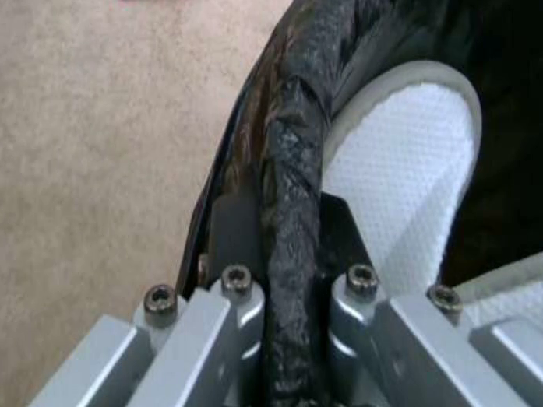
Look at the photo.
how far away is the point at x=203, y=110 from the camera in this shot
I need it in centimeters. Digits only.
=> 64.4
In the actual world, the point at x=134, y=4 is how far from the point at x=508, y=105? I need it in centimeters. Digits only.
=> 69.3
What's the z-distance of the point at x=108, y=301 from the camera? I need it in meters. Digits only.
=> 0.441
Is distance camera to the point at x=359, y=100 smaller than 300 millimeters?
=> yep
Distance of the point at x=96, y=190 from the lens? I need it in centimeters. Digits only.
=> 50.1
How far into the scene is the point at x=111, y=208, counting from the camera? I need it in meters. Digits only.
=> 0.497
